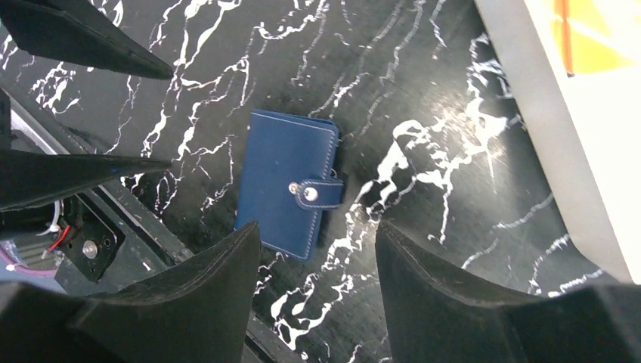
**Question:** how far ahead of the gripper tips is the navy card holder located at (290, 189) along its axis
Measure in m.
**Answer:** roughly 0.076 m

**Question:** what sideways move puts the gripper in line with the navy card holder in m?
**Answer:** 0.014 m to the left

